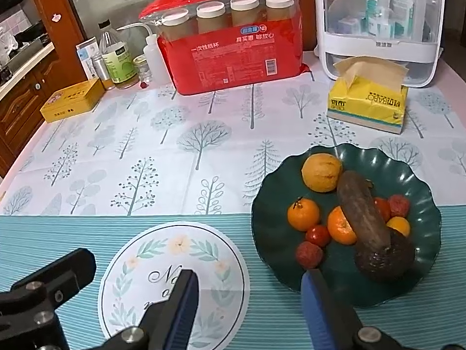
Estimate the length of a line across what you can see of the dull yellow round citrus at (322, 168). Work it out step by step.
True size ≈ 5.0 cm
Endpoints: (313, 191), (328, 154)
Apparent size = √((328 − 313)² + (191 − 154)²) = 40 px
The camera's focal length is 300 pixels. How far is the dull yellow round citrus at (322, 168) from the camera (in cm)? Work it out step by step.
Distance = focal length × true size ÷ apparent size = 300 × 5.0 ÷ 40 = 37.5 cm
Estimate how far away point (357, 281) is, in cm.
30.3
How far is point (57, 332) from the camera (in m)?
0.075
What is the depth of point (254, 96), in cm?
57.2
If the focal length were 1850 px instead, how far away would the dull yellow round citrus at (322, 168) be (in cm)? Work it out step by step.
Distance = focal length × true size ÷ apparent size = 1850 × 5.0 ÷ 40 = 231.2 cm
